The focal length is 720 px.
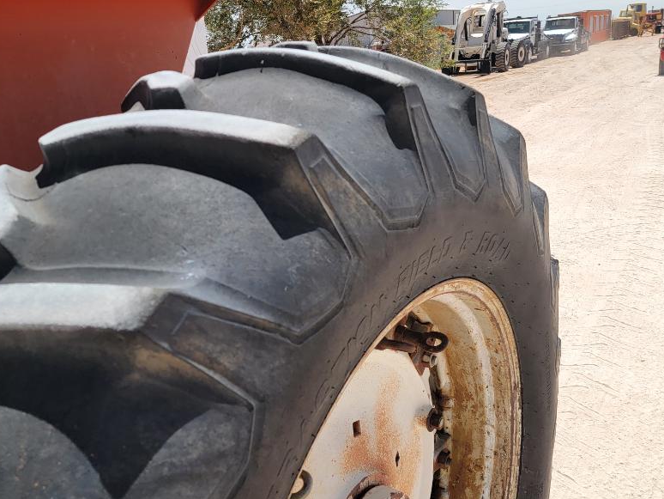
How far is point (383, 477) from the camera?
1594 millimetres

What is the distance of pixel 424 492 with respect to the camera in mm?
1812

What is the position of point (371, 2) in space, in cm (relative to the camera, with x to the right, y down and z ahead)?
(113, -703, 2030)

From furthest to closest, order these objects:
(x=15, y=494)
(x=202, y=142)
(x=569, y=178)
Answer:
(x=569, y=178) > (x=202, y=142) > (x=15, y=494)

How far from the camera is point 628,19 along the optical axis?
128 ft

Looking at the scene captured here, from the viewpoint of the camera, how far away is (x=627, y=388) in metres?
3.50

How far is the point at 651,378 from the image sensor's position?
359 centimetres

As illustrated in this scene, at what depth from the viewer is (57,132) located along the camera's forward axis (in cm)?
103

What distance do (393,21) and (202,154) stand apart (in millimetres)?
20564

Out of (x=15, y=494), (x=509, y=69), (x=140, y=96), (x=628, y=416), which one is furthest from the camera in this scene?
(x=509, y=69)

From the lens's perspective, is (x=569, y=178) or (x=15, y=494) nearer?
(x=15, y=494)

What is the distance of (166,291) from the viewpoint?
801 millimetres

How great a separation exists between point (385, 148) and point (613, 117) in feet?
37.4

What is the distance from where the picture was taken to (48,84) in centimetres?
141

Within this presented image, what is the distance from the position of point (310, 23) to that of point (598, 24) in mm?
23079

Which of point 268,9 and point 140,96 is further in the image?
point 268,9

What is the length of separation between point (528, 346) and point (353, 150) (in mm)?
887

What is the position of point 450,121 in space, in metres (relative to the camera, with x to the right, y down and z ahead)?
(0.22, -0.24, 1.36)

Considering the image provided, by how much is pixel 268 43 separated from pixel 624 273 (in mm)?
15499

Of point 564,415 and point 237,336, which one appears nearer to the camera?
point 237,336

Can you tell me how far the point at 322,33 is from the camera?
1909 cm

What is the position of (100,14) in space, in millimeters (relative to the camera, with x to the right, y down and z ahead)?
(-502, -510, 1529)

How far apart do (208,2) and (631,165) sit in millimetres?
7006
